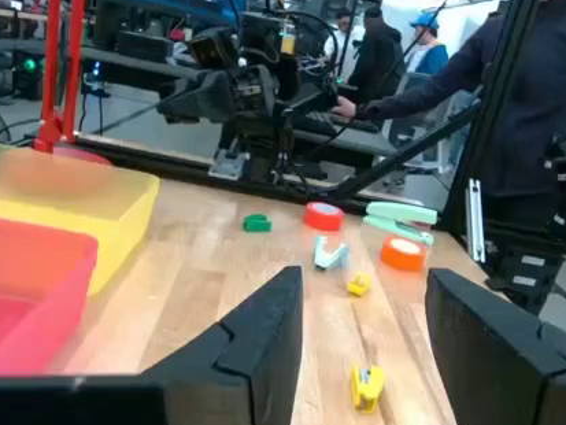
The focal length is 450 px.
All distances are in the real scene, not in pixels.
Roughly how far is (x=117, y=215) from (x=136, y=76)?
0.619m

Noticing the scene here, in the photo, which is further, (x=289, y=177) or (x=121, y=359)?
(x=289, y=177)

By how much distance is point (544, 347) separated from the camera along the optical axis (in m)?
0.063

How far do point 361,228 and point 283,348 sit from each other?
0.653m

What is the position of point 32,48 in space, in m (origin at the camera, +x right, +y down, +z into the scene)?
(-2.386, -1.568, 4.392)

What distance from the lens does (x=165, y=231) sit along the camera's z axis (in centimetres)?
57.4

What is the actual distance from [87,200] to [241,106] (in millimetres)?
222

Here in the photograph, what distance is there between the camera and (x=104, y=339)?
1.205 feet

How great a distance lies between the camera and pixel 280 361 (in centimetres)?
7.9

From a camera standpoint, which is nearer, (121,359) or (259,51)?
(121,359)

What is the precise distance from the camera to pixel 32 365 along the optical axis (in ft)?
0.989

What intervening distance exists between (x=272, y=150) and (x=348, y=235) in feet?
0.644

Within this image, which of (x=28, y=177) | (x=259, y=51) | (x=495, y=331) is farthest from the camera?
(x=259, y=51)

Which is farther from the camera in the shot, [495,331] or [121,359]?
[121,359]

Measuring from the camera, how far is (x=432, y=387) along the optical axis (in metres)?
0.383

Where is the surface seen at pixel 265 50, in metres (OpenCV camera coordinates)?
(-0.024, -0.227, 0.620)

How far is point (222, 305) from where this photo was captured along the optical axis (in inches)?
17.44

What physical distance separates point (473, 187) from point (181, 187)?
1.628ft

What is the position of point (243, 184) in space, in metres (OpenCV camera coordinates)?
(-0.066, -0.048, 0.764)

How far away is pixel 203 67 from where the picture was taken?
59.6 centimetres

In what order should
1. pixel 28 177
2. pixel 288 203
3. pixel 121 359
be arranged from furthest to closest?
pixel 288 203 > pixel 28 177 > pixel 121 359

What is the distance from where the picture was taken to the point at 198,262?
51.4 cm

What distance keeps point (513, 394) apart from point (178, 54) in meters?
1.198
